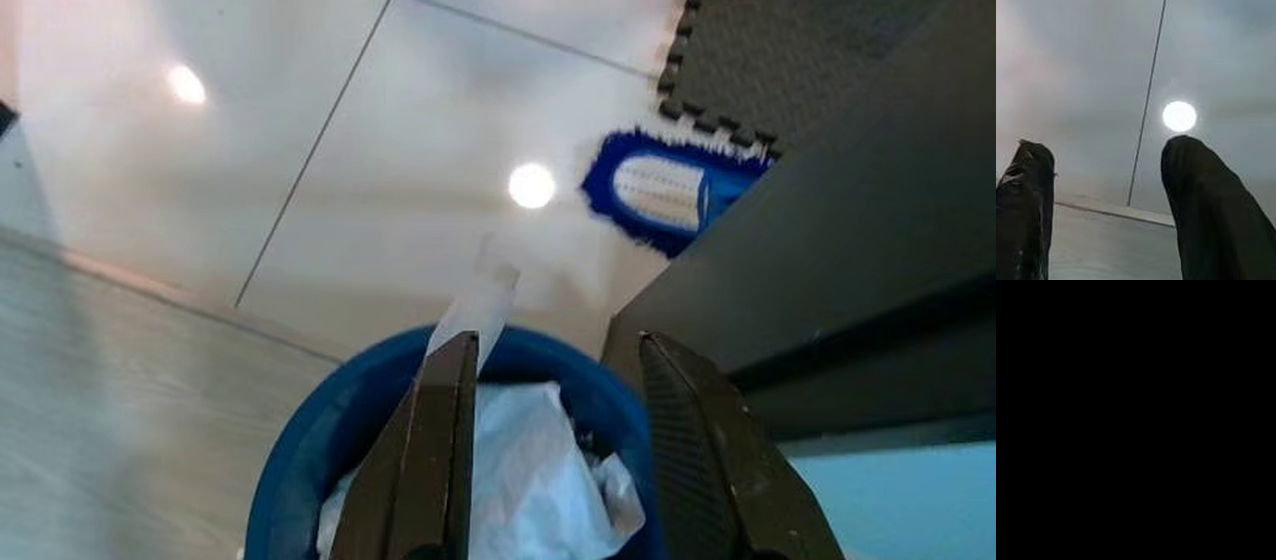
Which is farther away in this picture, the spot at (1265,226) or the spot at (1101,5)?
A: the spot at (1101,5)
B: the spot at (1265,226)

A: the spot at (1101,5)

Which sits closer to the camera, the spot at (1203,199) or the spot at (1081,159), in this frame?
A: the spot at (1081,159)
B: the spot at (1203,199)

B: the spot at (1203,199)

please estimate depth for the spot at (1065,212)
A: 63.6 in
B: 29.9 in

B: 29.9 in

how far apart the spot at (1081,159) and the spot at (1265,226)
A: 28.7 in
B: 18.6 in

A: 28.7 in

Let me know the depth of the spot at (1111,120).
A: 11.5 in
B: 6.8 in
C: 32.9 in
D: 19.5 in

C: 32.9 in

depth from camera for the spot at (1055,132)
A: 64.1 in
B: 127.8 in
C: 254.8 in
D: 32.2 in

D: 32.2 in

